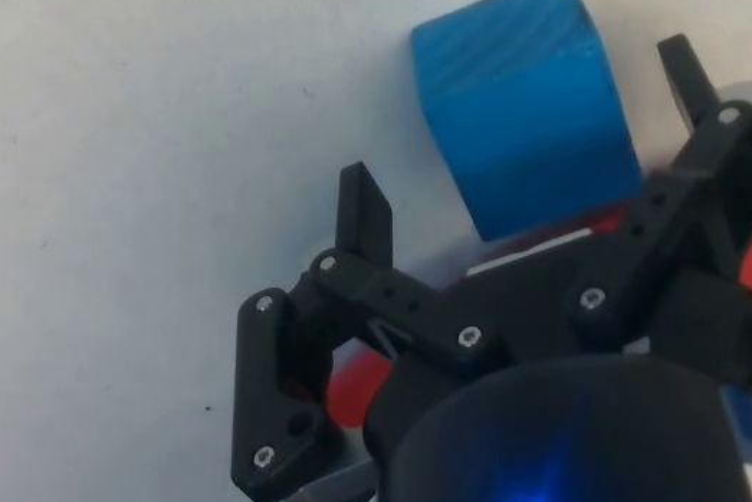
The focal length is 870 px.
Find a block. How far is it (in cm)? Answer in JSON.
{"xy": [528, 98], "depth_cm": 22.5}
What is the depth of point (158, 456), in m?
0.386
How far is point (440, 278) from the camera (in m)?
0.326
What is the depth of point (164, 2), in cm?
26.1
